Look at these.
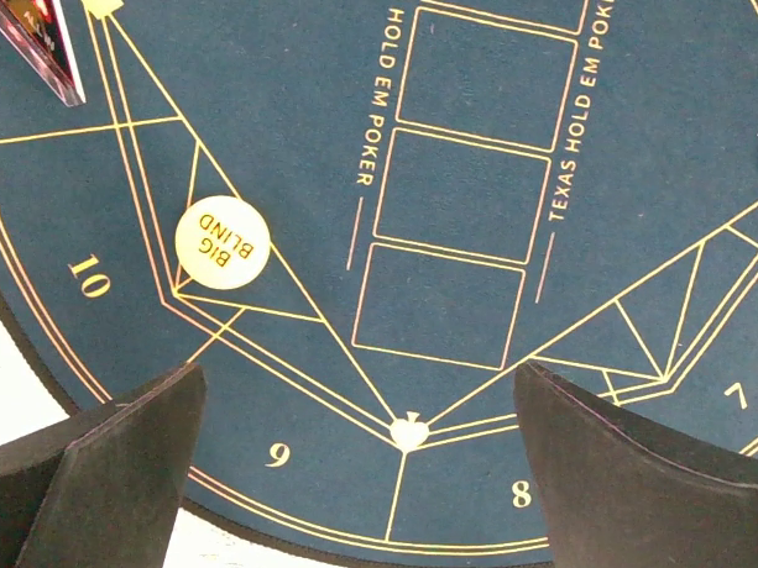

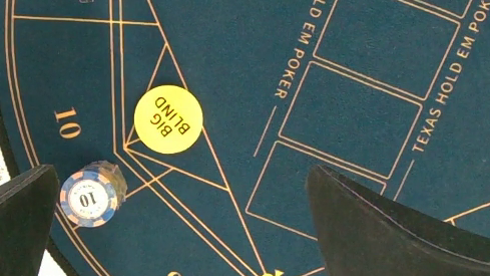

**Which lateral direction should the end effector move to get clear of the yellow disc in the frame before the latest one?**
Right

